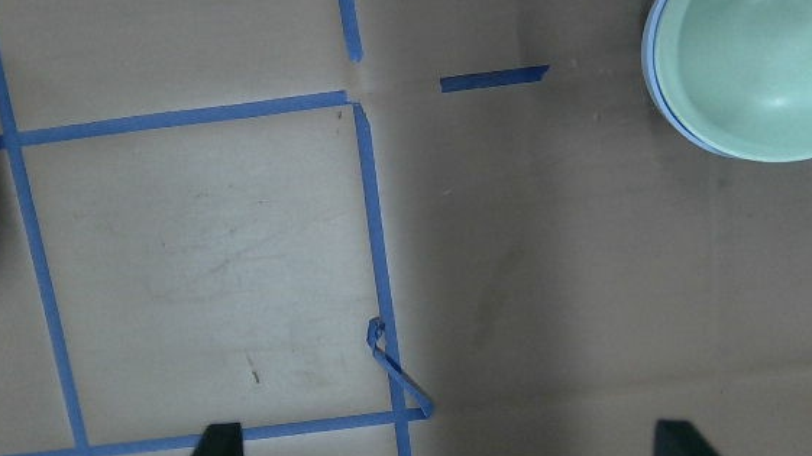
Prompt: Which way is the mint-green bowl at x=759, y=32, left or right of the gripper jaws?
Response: Right.

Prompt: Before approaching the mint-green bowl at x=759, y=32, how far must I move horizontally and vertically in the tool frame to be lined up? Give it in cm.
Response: Right by 22.1 centimetres, up by 12.9 centimetres.

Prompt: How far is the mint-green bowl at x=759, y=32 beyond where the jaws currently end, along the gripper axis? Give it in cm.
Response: Approximately 28.9 centimetres.

